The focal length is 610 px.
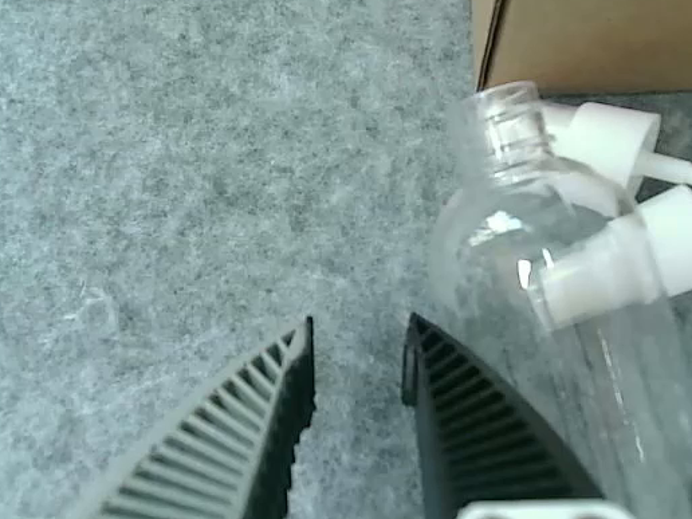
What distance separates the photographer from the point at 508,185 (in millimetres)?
137

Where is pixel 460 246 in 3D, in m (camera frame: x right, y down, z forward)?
(0.027, -0.003, 0.142)

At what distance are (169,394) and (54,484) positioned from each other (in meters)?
0.037

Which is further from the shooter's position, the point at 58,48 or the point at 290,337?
the point at 58,48

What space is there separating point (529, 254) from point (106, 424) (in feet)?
0.381

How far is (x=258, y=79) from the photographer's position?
17.1 cm

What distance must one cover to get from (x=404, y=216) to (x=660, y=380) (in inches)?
2.86

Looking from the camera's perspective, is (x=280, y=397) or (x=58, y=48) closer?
(x=280, y=397)

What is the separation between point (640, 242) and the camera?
5.15 inches

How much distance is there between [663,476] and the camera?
128 mm

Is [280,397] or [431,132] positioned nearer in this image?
[280,397]

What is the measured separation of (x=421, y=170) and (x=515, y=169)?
0.110 feet

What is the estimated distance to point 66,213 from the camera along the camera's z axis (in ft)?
0.557

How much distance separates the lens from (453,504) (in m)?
0.087

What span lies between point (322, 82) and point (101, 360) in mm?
96

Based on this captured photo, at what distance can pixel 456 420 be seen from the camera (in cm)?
10.2

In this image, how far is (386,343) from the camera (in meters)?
0.159

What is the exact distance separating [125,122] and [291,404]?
0.336 ft

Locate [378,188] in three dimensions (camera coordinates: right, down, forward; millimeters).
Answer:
(9, -19, 165)

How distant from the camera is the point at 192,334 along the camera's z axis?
16.4cm

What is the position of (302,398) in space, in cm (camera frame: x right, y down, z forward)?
(-0.8, 2.7, 11.9)
